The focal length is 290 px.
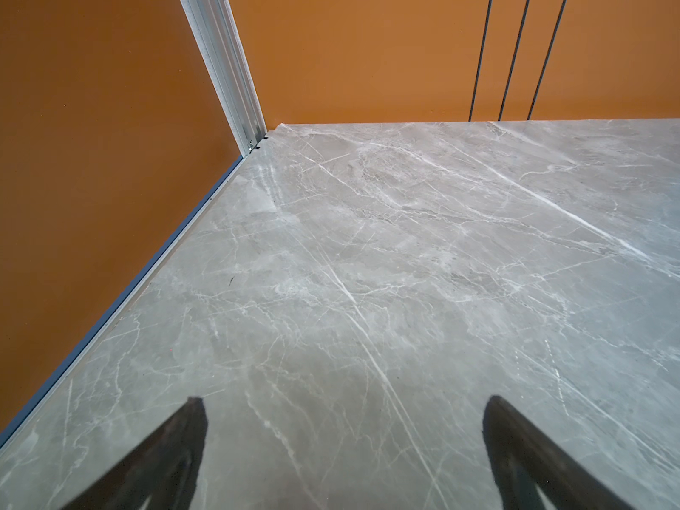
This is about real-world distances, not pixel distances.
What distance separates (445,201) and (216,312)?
0.23 m

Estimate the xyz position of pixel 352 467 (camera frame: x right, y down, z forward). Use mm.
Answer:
(7, 104, 151)

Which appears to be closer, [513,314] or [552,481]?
[552,481]

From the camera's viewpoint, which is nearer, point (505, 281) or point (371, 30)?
point (505, 281)

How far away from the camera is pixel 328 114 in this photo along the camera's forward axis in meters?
0.44

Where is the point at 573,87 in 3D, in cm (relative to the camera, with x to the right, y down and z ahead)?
(28.7, -19.1, 34.0)

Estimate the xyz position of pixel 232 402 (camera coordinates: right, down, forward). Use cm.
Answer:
(-6.7, 8.6, 18.2)

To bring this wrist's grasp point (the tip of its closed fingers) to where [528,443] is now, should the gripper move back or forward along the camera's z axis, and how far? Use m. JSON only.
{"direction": "back", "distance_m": 0.019}

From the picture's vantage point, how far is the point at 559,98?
0.35 m

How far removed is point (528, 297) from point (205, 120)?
441mm

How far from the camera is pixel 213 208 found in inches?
12.79

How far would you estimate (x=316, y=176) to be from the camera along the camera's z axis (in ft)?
1.11

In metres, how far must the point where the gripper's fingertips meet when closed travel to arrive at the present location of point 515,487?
0.05

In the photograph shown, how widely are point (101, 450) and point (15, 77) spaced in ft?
0.87

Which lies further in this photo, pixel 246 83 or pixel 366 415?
pixel 246 83

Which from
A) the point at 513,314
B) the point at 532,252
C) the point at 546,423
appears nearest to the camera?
the point at 546,423

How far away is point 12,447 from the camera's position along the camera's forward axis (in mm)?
185

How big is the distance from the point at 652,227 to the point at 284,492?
0.31 meters

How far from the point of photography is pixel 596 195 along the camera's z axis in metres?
0.25

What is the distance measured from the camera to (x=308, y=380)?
0.18 metres

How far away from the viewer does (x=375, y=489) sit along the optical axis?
5.66 inches

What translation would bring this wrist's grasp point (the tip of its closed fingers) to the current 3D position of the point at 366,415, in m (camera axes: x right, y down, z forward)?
(0.014, 0.037, 0.071)

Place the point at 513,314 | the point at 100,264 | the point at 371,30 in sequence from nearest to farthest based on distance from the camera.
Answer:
the point at 513,314
the point at 100,264
the point at 371,30

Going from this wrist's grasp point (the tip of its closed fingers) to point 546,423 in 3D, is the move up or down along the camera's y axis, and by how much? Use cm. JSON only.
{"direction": "down", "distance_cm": 3.4}

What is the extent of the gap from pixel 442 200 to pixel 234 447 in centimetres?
24.9

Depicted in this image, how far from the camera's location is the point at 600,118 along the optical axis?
352 mm

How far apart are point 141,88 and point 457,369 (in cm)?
40.2
